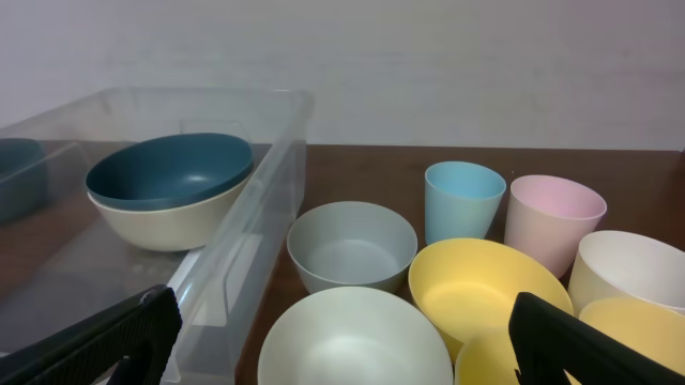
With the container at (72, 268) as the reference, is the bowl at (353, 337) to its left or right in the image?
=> Right
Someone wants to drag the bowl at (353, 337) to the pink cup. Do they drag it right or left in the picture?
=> Right
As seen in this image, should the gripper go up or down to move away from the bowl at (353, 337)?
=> Up
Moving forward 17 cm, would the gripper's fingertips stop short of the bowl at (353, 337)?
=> No
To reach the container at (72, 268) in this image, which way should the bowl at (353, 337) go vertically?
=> Up
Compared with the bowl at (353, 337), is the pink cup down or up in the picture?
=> Up
